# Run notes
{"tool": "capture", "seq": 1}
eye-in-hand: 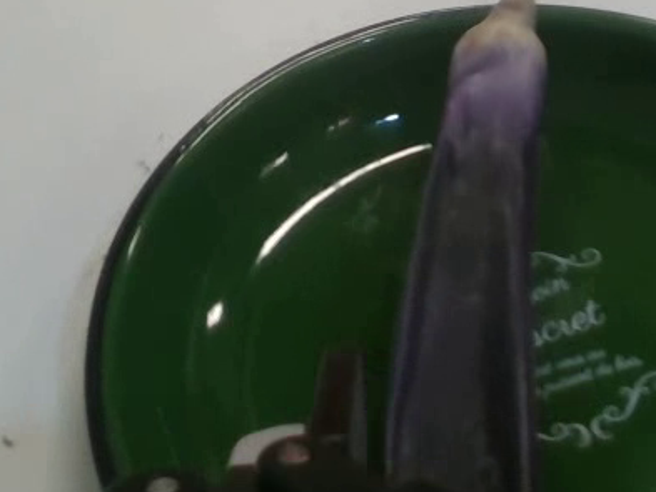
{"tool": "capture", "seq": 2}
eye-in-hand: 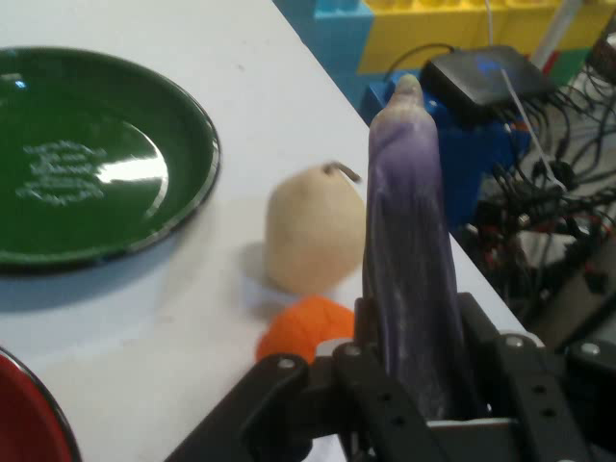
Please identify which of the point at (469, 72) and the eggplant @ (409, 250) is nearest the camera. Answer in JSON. {"answer": "eggplant @ (409, 250)"}
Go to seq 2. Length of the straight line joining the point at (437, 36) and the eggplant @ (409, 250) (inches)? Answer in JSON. {"answer_in": 53.8}
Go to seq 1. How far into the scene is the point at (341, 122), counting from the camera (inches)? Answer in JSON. {"answer_in": 12.6}
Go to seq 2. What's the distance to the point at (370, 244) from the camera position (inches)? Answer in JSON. {"answer_in": 6.9}
